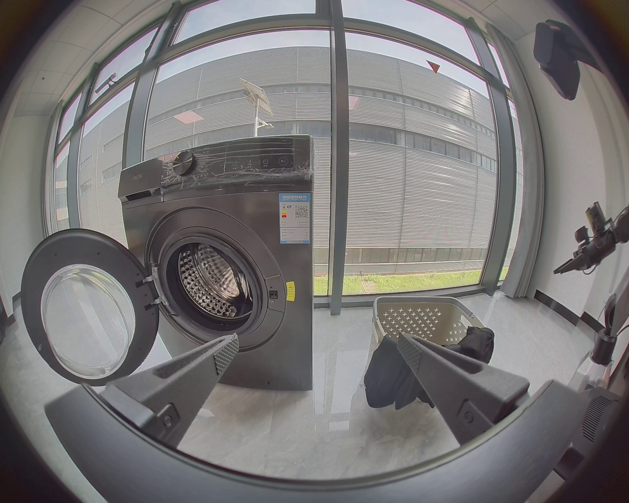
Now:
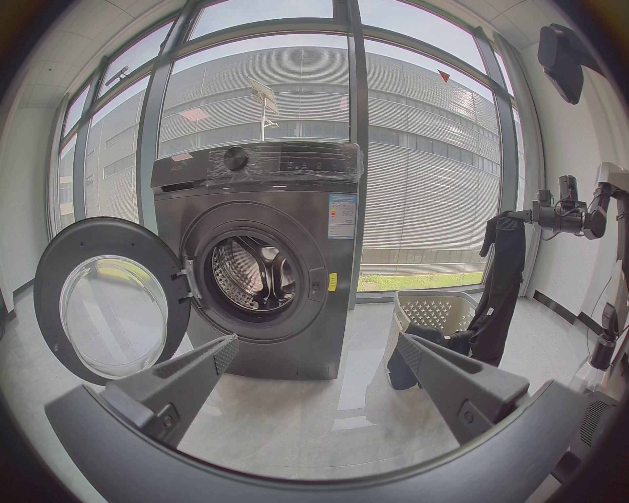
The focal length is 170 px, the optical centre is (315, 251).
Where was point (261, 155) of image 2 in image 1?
[208, 157]
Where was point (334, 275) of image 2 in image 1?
[291, 284]
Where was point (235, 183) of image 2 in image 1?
[185, 189]
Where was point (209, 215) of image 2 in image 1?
[166, 222]
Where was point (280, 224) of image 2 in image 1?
[230, 230]
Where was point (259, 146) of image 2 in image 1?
[207, 148]
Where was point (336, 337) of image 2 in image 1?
[303, 349]
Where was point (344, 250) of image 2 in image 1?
[301, 256]
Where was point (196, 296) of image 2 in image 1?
[164, 302]
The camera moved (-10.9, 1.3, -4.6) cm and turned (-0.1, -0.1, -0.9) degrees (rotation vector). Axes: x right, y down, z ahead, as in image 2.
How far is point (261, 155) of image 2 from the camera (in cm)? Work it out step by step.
Match in image 1: (208, 157)
Lens distortion: too large to triangulate
Depth ~ 36.4 cm
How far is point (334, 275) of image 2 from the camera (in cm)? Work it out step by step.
Match in image 1: (291, 284)
Lens distortion: small
With the camera's turn undone = (291, 284) rotated by (0.1, 0.1, 0.9) degrees = (291, 283)
Disparity in x = 291 - 334 = -43 px
Pixels from centre = 291 - 315 = -24 px
Depth = (focal length * move right - pixels from centre * move ahead) / disparity = (170 * (-10.9) - (-24) * (-4.6)) / (-43) = (-1853 - 110.4) / (-43) = -1963.4 / (-43) = 45.7 cm
